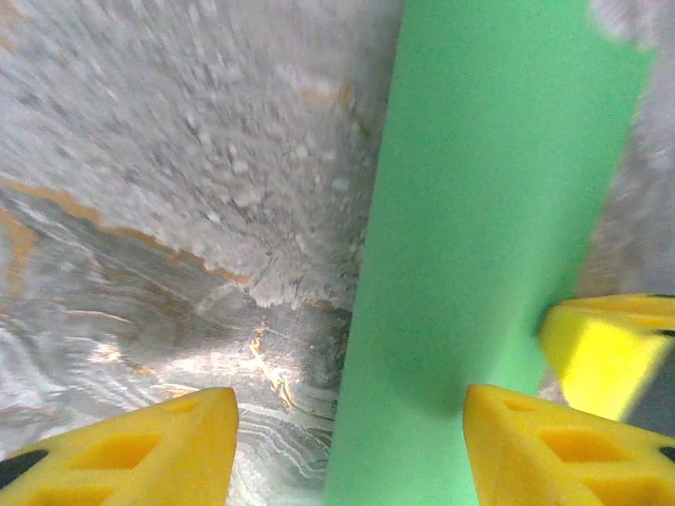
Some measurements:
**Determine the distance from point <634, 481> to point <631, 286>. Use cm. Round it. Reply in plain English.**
I get 12 centimeters.

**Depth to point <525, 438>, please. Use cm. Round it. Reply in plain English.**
7 centimeters.

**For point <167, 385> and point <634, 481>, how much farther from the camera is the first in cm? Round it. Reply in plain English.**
Depth difference is 5 centimeters.

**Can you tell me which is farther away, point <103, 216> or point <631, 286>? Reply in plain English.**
Point <631, 286> is the more distant one.

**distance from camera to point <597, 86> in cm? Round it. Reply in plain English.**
I'd estimate 11 centimeters.

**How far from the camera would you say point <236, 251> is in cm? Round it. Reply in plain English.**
Somewhere near 10 centimeters.

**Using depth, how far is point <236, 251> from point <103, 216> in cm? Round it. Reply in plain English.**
Somewhere around 3 centimeters.

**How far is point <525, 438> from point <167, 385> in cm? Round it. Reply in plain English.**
9 centimeters or so.

